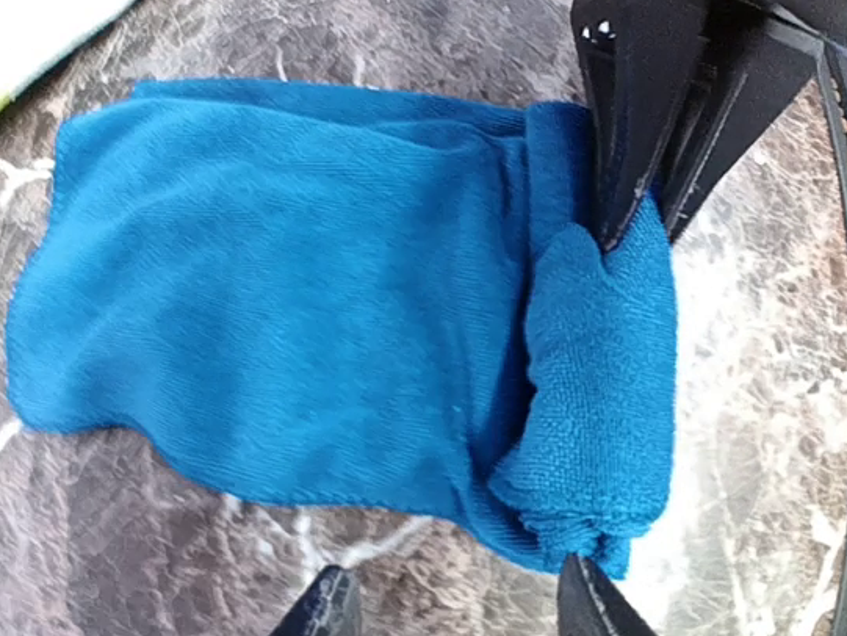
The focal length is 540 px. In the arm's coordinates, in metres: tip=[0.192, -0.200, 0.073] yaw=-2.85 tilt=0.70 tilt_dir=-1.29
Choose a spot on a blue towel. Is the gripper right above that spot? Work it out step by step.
Blue towel: pixel (343, 298)
Going straight down, the gripper lands at: (457, 536)
Gap right in the image: about -0.034 m
Gap up in the image: about 0.073 m
Image right, in the arm's axes = (cos(yaw), sin(yaw)) = (cos(-2.85), sin(-2.85)) = (-0.958, -0.287)
Image up, in the arm's axes = (-sin(yaw), cos(yaw)) = (0.287, -0.958)
Move = gap right * image right + gap up * image up = -0.034 * (-0.958, -0.287) + 0.073 * (0.287, -0.958) = (0.054, -0.060) m
Target = tip + move = (0.192, -0.200) + (0.054, -0.060) = (0.246, -0.260) m
Length of the move = sqrt(0.054^2 + (-0.060)^2) = 0.081 m
Lined up (within 0.02 m)? 0.081 >= 0.02, so no
